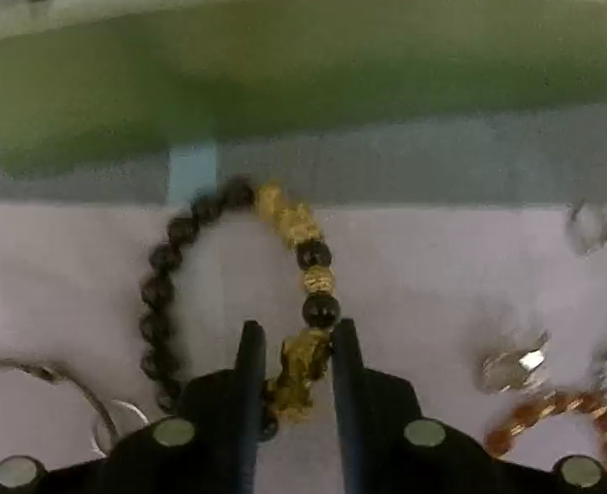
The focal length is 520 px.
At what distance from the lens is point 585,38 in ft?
0.443

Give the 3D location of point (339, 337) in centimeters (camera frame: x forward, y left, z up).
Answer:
(11.2, -0.8, -2.0)

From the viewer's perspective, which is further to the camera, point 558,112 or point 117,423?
point 558,112

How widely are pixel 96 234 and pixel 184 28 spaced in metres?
0.074

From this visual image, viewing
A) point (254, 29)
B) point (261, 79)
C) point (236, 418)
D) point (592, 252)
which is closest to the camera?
point (236, 418)

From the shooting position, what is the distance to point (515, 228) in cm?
16.9

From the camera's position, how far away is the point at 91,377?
5.39 inches

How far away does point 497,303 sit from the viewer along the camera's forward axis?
161 mm

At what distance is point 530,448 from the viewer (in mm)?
150

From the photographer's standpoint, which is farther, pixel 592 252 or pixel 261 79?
pixel 592 252

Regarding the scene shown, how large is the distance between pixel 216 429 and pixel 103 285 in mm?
79

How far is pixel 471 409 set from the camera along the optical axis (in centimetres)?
15.1

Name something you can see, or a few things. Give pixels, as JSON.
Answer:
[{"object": "black-and-gold bead bracelet", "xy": [242, 292]}]

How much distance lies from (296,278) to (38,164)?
8.7 cm

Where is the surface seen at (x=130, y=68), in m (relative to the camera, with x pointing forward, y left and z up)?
(0.109, 0.040, 0.041)

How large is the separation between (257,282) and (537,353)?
0.089 meters

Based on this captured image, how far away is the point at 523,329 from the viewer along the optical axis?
16.0 centimetres

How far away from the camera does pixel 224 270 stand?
0.497ft
